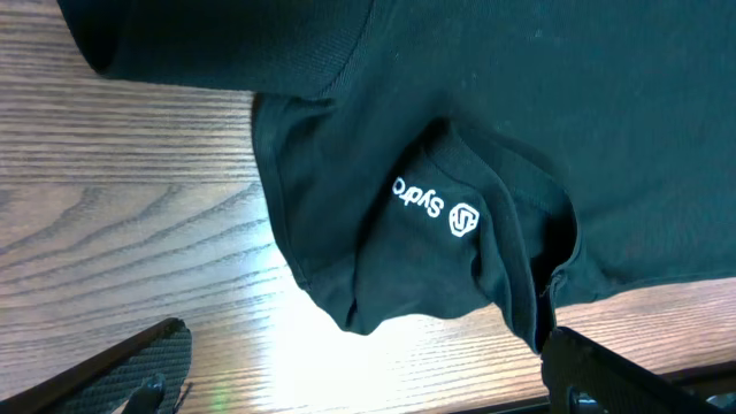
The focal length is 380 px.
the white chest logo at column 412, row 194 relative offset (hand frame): right 1 inch / up 0 inches / forward 3 inches
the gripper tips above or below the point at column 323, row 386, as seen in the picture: above
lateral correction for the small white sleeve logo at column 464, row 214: right
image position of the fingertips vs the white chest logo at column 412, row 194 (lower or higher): lower
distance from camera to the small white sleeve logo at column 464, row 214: 7 inches
